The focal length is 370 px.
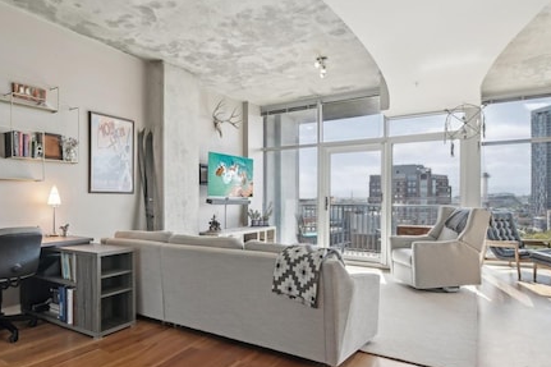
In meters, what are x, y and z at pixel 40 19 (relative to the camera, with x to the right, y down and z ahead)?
(-2.35, -1.63, 3.58)

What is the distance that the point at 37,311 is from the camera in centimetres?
321

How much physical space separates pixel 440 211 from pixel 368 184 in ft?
4.71

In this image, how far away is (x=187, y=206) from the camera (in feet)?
17.0

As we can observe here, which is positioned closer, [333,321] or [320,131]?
[333,321]

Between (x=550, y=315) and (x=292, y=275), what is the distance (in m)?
2.79

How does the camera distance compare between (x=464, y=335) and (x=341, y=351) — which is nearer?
(x=341, y=351)

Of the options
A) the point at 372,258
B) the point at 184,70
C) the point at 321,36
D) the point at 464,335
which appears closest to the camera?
the point at 464,335

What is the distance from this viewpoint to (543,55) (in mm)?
4894

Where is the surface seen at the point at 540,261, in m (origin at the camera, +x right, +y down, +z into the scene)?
(3.27, 0.99, 4.90)

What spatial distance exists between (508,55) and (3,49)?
5555 millimetres

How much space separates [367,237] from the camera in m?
6.58

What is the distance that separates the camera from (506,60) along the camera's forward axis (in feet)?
16.5

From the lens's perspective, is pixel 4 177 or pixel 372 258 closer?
pixel 4 177

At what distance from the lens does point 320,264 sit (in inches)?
91.1

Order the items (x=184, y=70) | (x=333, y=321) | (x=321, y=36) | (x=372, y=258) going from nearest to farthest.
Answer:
(x=333, y=321) < (x=321, y=36) < (x=184, y=70) < (x=372, y=258)

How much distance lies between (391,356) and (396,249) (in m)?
2.68

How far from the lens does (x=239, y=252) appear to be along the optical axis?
8.70ft

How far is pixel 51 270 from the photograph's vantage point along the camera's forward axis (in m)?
3.25

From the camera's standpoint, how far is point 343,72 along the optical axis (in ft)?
17.9

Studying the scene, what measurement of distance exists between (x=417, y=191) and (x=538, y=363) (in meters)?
3.91

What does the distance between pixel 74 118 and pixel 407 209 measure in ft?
16.8

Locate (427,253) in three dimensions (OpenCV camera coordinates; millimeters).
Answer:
(1733, 822, 4411)
